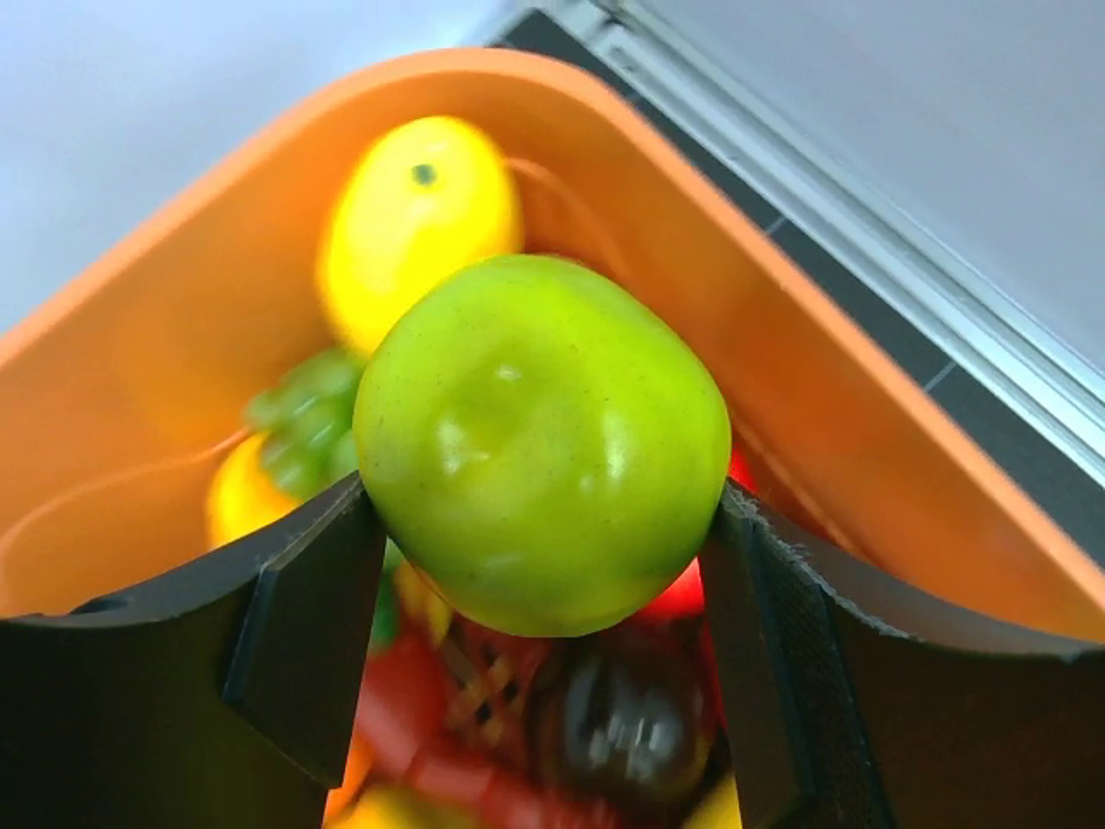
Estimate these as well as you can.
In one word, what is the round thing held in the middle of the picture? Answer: Apple
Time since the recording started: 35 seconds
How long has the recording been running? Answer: 35 seconds
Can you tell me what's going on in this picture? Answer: A gripper is holding a shiny green fruit above an orange container filled with other colourful, fruit-like and vegetable-like items.
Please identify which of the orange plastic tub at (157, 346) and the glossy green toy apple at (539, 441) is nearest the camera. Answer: It looks like the glossy green toy apple is nearer.
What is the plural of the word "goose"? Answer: Geese
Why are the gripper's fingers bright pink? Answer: They aren't pink; they're black.
